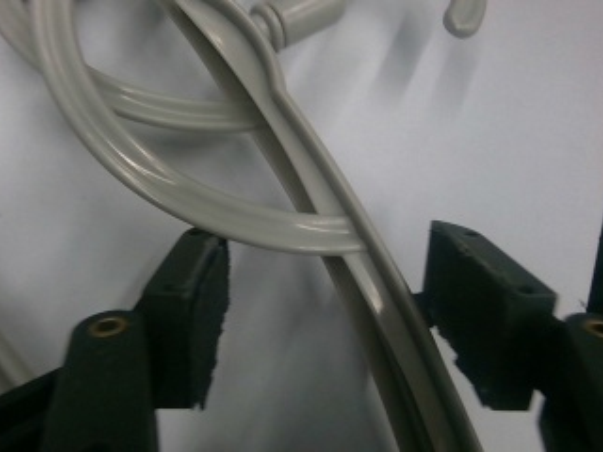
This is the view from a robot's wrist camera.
- Which object lies further away from the lens, pixel (590, 232) or pixel (513, 356)?
- pixel (590, 232)
- Length of the straight line joining pixel (413, 115) and pixel (594, 232) in m? A rough figure will do.
- 0.08 metres
- i need the depth for pixel (404, 44)
Answer in m. A rough figure will do.
- 0.16 metres
- Give me the direct distance from pixel (481, 187) to pixel (590, 232). Answer in m. A rough figure will do.
- 0.04 metres
- distance camera pixel (481, 187)
Answer in m. A rough figure will do.
- 0.14 metres
- What's the camera depth reading for pixel (40, 313) in m? A rough figure will do.
- 0.11 metres
- Where along the depth axis is pixel (594, 232), counting from the camera in m? A rough figure will do.
- 0.14 metres
